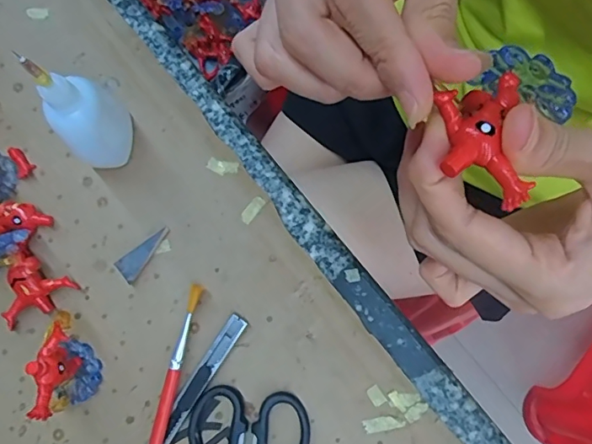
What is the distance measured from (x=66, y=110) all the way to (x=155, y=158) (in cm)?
6.9

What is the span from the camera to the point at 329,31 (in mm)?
167

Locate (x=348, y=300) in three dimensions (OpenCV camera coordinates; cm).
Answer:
(3.3, 4.9, 31.5)

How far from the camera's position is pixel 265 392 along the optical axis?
0.978ft

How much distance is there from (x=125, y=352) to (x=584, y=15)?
1.037ft

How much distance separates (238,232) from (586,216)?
0.202m

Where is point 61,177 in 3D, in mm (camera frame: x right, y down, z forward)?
(-152, -29, 334)

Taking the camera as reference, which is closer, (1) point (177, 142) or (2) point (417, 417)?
(2) point (417, 417)

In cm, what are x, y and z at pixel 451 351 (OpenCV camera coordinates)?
(37.5, 31.1, 119.0)

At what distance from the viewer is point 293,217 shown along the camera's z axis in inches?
12.92

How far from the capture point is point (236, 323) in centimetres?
30.0

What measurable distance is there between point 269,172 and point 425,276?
0.472 ft

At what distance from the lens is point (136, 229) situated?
32.3 centimetres

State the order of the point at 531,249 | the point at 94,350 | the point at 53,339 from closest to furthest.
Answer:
the point at 531,249, the point at 53,339, the point at 94,350

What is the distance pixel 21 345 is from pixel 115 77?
18.1cm

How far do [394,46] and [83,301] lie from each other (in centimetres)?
25.1

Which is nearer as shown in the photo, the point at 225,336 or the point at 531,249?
the point at 531,249

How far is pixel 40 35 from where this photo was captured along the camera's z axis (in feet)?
1.164

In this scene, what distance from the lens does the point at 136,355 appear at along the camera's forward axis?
30.9 cm

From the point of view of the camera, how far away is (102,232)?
32.6cm

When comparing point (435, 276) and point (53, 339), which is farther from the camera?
point (53, 339)

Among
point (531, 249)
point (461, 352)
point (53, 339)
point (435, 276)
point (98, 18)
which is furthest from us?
point (461, 352)

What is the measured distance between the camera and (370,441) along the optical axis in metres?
0.289
